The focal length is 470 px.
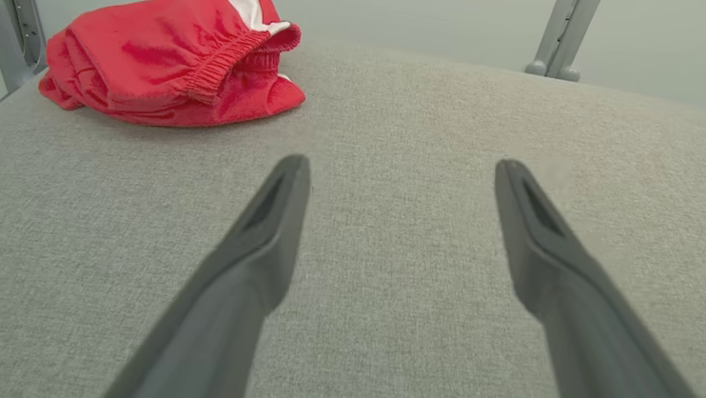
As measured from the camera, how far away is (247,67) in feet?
1.20

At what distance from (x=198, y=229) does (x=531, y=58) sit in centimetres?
78.7

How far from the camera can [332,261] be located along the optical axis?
0.28 metres

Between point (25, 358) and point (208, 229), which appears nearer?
point (25, 358)

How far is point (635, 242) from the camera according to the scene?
30.9 cm

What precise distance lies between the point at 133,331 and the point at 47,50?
9.79 inches

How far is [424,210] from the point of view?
12.15 inches

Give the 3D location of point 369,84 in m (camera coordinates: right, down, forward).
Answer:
(0.016, -0.108, 0.427)

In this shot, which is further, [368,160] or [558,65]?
[558,65]

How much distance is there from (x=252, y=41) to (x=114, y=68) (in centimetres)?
9.4

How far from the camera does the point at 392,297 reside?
10.36 inches

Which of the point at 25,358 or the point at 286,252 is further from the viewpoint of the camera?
the point at 25,358

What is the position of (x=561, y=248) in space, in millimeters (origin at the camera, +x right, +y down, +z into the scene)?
(36, 9, 79)

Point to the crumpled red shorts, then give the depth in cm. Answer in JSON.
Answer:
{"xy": [169, 59], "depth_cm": 31.9}

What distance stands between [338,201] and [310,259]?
1.92 inches

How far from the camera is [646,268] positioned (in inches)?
11.56

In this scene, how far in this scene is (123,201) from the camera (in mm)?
294

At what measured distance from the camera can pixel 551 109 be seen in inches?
17.13
